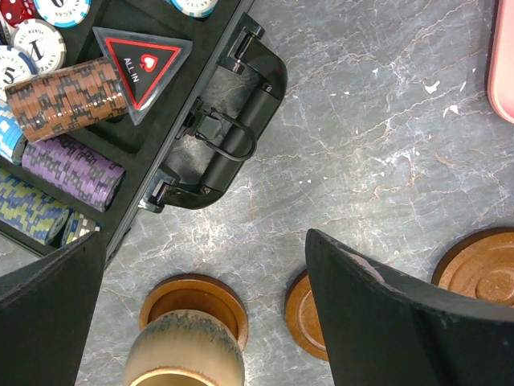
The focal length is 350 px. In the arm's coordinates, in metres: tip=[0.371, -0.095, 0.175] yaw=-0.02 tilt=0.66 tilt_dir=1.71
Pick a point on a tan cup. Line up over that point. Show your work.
Tan cup: pixel (184, 354)
Going straight down, the gripper lands at: (225, 176)
Offset right in the image ≈ -0.026 m
Offset up in the image ≈ -0.127 m
Image right, in the arm's axes = (cos(yaw), sin(yaw)) = (cos(-0.02), sin(-0.02)) = (1.000, -0.020)
Image up, in the arm's axes = (-sin(yaw), cos(yaw)) = (0.020, 1.000)
Move = offset right × image right + offset up × image up = -0.026 × (1.000, -0.020) + (-0.127) × (0.020, 1.000) = (-0.029, -0.126) m
New position = tip + move = (0.371, -0.095) + (-0.029, -0.126) = (0.342, -0.221) m
Distance to move = √((-0.029)² + (-0.126)²) = 0.129 m
Lined up already (within 0.02 m)? 0.129 ≥ 0.02, so no
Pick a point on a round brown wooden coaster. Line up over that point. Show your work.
Round brown wooden coaster: pixel (191, 291)
Going straight down, the gripper lands at: (225, 176)
Offset right in the image ≈ -0.033 m
Offset up in the image ≈ -0.115 m
Image right, in the arm's axes = (cos(yaw), sin(yaw)) = (cos(-0.02), sin(-0.02)) = (1.000, -0.020)
Image up, in the arm's axes = (-sin(yaw), cos(yaw)) = (0.020, 1.000)
Move = offset right × image right + offset up × image up = -0.033 × (1.000, -0.020) + (-0.115) × (0.020, 1.000) = (-0.035, -0.114) m
New position = tip + move = (0.371, -0.095) + (-0.035, -0.114) = (0.336, -0.209) m
Distance to move = √((-0.035)² + (-0.114)²) = 0.119 m
Lined up already (within 0.02 m)? 0.119 ≥ 0.02, so no
